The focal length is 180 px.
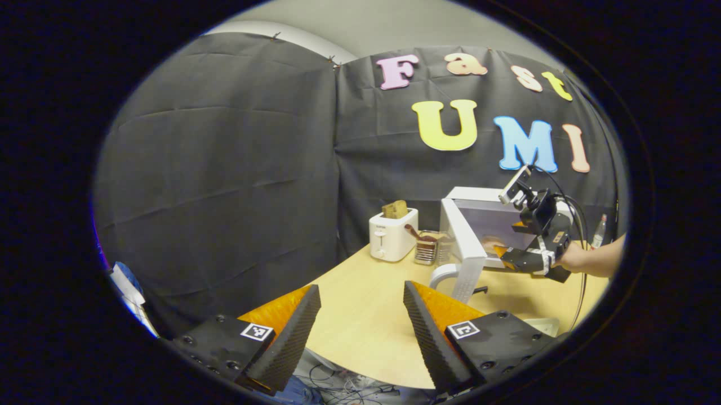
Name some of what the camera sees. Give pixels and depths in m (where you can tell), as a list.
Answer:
- microwave oven (479, 225): 0.451 m
- light wooden table (366, 314): 0.371 m
- white toaster (392, 234): 0.599 m
- small clear holder (428, 247)

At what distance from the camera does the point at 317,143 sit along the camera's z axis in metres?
0.896

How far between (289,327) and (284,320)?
0.035 ft

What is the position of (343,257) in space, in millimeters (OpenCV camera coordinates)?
(-116, 379, 1135)

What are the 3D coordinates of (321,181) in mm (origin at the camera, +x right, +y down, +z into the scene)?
(-211, -149, 933)

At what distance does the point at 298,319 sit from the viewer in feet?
0.271

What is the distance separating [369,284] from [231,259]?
53.0 cm

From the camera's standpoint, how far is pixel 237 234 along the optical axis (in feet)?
1.873

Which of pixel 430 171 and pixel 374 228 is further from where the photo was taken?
pixel 430 171

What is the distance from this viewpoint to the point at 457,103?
0.705 m

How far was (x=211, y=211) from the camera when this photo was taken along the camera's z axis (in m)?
0.478

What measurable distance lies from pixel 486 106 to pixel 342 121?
0.867 metres

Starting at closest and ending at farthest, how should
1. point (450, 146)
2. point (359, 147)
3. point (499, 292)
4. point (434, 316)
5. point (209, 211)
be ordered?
point (434, 316)
point (499, 292)
point (209, 211)
point (450, 146)
point (359, 147)

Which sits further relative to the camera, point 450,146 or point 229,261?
point 450,146

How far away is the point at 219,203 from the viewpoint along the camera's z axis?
508 millimetres

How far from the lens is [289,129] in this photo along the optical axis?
28.99 inches

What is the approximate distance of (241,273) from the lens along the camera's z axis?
565mm

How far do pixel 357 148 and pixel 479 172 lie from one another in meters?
0.692
